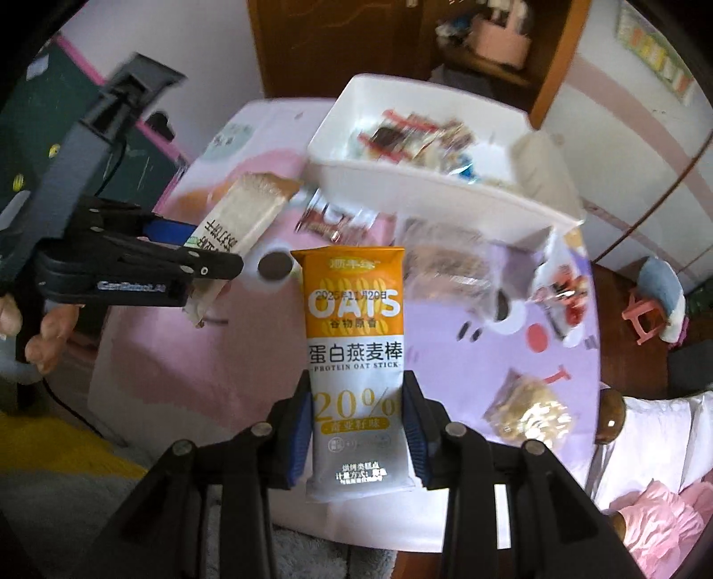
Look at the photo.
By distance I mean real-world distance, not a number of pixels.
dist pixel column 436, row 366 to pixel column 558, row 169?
31.1 cm

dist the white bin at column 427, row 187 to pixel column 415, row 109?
24.0 cm

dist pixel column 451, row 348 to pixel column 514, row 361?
7.5 cm

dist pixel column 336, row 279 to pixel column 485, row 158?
40.7 cm

